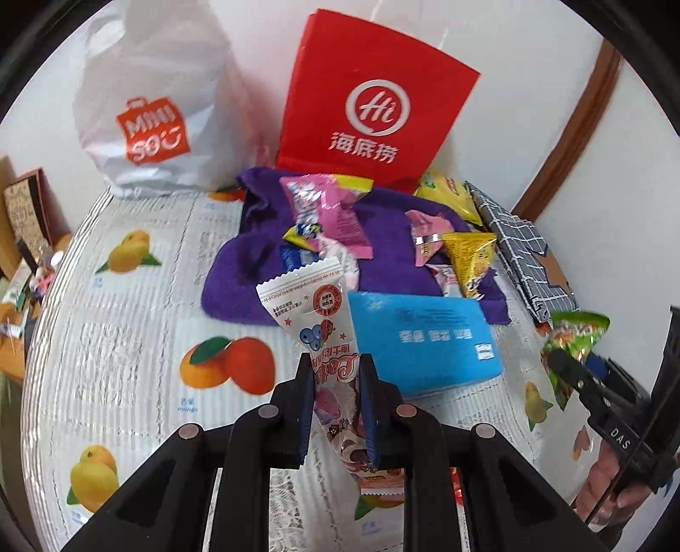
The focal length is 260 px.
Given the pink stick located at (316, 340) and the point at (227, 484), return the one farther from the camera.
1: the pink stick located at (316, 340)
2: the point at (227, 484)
1
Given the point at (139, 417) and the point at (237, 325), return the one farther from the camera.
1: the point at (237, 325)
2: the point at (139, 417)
1
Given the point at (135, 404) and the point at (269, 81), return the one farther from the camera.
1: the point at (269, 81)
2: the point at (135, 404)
1
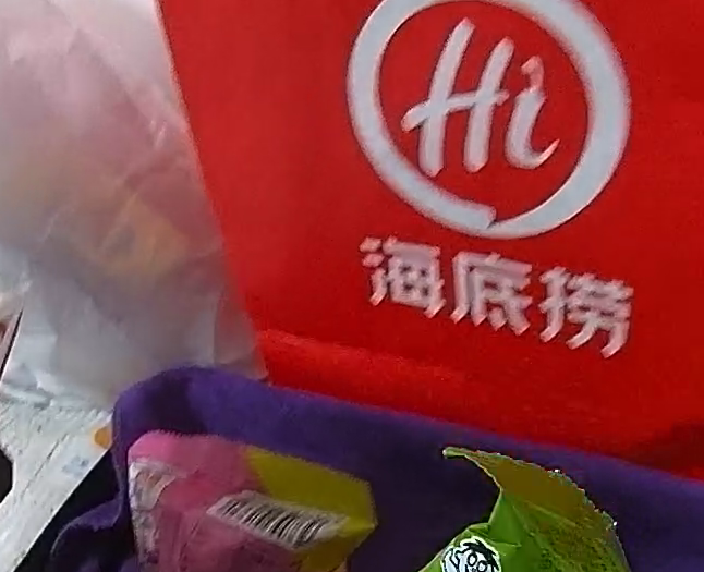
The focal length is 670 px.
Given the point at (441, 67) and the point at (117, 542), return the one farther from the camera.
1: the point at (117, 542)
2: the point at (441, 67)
1
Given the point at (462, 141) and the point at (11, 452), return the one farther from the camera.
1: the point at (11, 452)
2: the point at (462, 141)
1
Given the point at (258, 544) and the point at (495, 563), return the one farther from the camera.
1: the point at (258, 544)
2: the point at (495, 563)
1
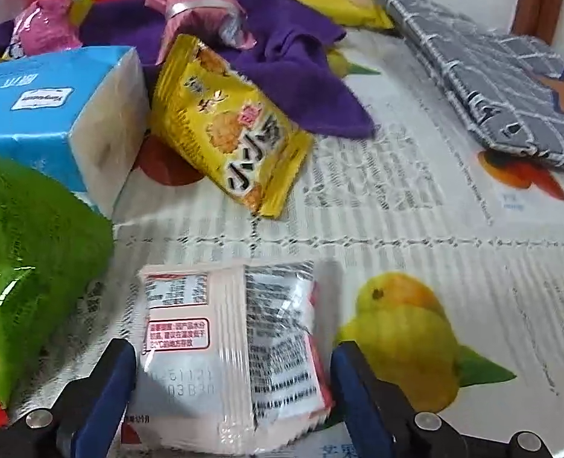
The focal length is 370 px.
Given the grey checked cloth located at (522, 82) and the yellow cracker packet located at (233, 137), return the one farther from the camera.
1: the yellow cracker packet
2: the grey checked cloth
2
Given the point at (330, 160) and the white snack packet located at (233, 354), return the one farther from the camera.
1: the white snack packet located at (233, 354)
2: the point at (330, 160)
2
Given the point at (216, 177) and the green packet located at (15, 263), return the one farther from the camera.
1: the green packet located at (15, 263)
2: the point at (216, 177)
2
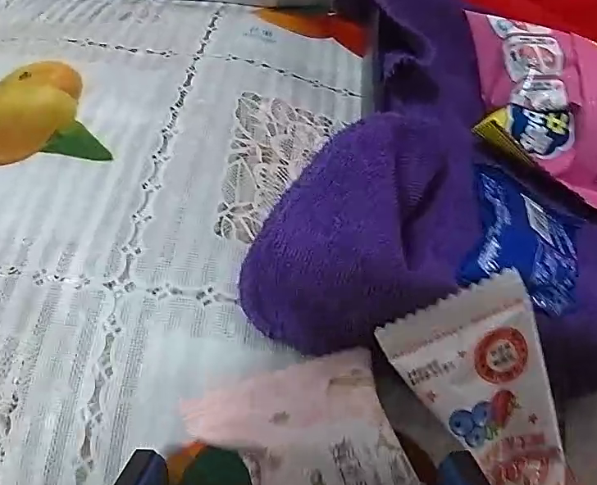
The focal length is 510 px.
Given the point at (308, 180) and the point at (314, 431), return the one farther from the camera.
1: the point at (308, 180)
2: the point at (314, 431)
1
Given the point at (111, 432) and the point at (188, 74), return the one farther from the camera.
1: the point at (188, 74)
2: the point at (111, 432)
1
